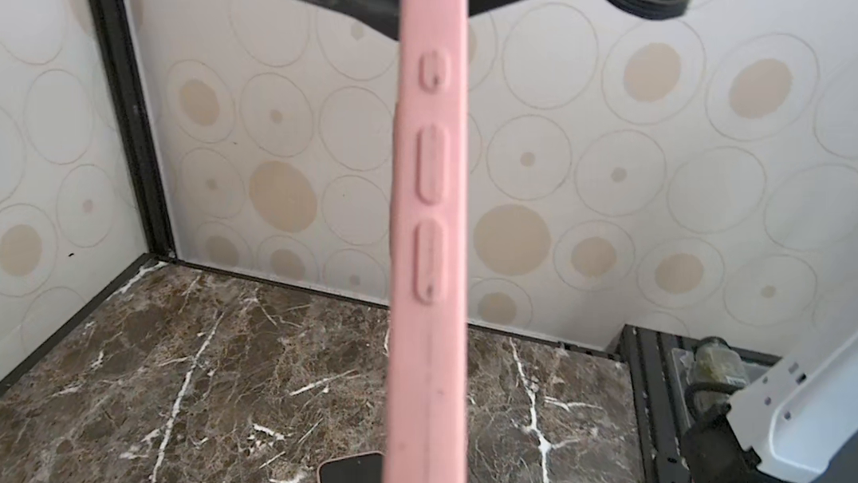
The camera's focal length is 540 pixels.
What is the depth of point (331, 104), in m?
0.691
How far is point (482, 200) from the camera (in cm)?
71.4
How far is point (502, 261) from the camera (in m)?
0.757
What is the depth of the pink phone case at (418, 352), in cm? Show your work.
Actual span ≈ 1.0 cm
Opposite edges: (389, 352), (466, 352)
Span in the image = 466 - 389 = 77 px
Depth = focal length * actual span / span in the image = 540 * 1.0 / 77 = 7.0 cm
